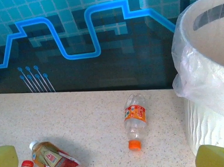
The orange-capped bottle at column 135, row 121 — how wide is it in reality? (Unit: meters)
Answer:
~0.058 meters
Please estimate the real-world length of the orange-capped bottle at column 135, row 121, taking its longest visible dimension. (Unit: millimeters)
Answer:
~154 millimeters
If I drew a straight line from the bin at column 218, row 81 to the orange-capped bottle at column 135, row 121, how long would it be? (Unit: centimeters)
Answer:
~28.4 centimeters
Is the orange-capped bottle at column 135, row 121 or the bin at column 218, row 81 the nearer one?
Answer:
the bin
